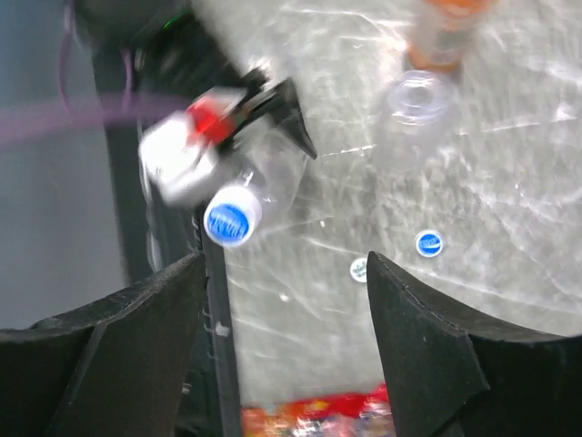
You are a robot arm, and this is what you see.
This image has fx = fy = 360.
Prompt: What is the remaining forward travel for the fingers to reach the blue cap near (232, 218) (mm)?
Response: Still 46 mm.

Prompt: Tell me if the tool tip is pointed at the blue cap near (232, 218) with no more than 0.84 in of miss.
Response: nope

